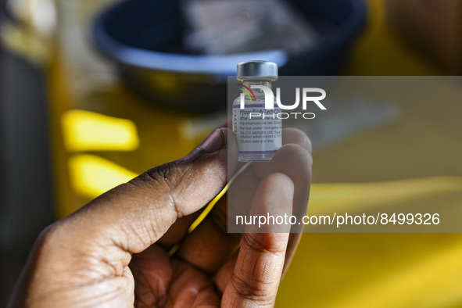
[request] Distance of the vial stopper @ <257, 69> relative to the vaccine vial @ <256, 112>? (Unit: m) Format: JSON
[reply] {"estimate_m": 0.016}
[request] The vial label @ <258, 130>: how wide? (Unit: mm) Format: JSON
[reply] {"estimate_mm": 16}
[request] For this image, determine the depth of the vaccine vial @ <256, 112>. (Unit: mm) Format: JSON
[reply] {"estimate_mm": 219}
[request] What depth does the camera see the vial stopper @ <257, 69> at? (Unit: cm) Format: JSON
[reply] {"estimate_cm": 22.4}
